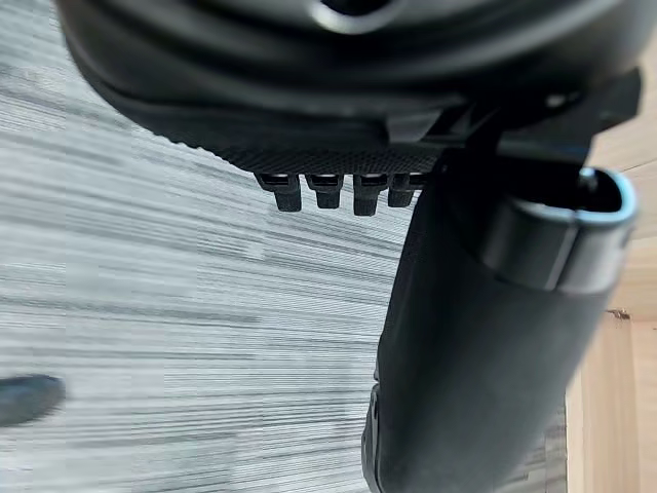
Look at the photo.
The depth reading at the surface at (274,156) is 6.8 cm.
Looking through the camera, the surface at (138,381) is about 50.0 cm away.
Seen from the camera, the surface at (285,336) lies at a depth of 63.0 cm.
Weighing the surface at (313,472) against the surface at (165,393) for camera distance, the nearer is the surface at (165,393).
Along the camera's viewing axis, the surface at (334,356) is 68.1 cm out.
